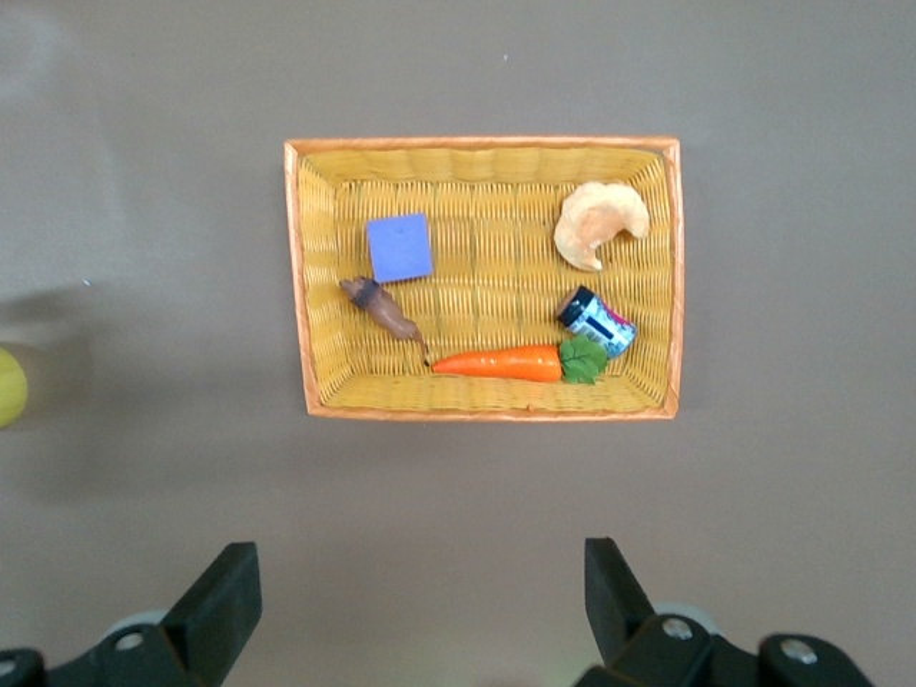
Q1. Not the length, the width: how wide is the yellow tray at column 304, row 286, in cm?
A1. About 39.7 cm

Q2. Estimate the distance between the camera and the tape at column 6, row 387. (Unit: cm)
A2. About 63.1 cm

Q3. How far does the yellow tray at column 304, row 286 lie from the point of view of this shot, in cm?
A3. About 56.8 cm

